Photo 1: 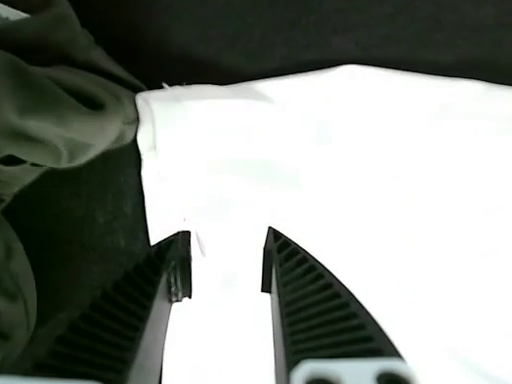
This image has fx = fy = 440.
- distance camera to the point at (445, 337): 22.0 cm.
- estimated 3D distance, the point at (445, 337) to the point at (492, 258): 4.4 cm.
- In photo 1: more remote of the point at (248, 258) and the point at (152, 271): The point at (248, 258).
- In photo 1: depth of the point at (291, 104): 19.7 cm.
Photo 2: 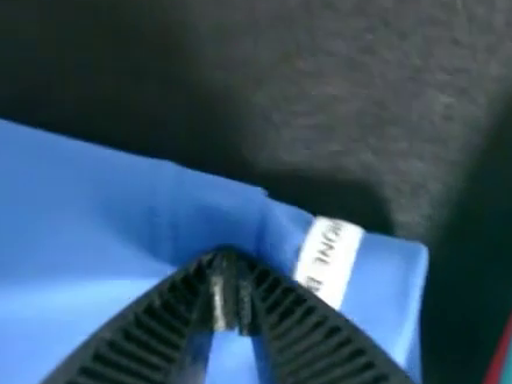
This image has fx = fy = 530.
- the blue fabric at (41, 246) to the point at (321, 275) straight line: 6.8 cm.
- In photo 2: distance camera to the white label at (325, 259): 12.4 cm.
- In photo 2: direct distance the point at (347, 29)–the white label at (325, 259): 5.8 cm.
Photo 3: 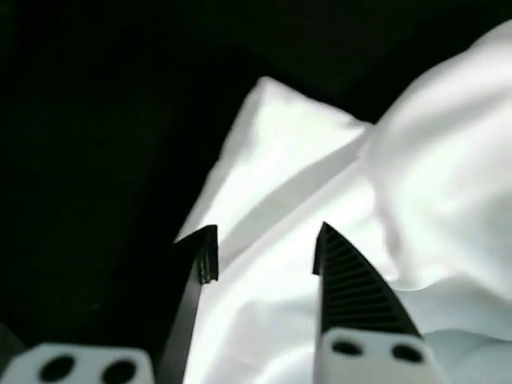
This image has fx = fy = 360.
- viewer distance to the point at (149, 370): 7.0 cm.
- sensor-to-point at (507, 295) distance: 18.4 cm.
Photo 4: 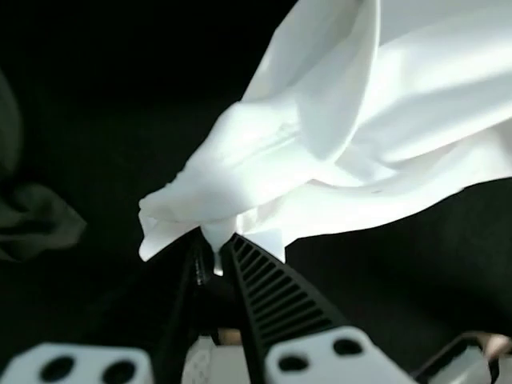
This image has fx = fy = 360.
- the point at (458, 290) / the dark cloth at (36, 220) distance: 28.6 cm.
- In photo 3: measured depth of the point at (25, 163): 19.0 cm.
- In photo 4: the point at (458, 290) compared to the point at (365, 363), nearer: The point at (365, 363).
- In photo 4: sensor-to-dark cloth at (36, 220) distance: 24.7 cm.
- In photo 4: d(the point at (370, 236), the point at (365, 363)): 17.0 cm.
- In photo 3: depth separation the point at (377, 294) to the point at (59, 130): 9.0 cm.
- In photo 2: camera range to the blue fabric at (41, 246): 12.9 cm.
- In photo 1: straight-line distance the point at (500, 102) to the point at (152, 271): 16.6 cm.
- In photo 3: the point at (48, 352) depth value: 7.2 cm.
